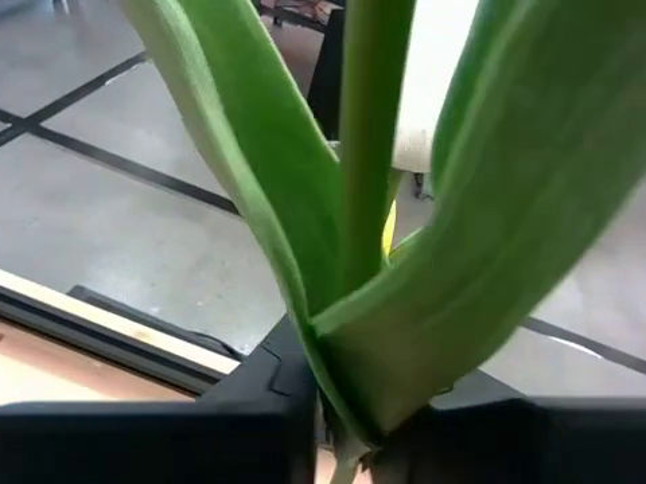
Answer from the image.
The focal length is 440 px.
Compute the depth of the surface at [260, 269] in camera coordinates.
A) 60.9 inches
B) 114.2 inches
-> A
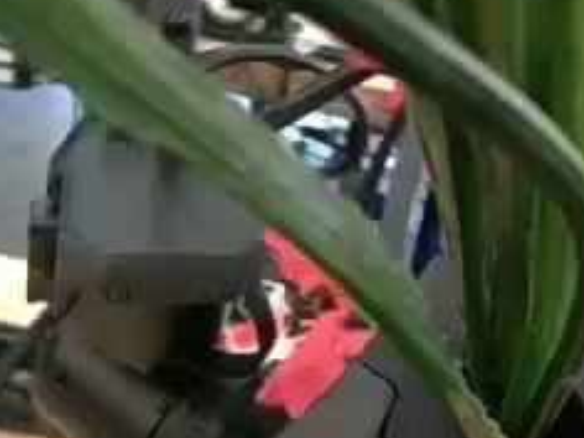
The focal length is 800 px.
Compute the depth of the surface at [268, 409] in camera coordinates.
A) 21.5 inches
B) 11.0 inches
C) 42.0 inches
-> B
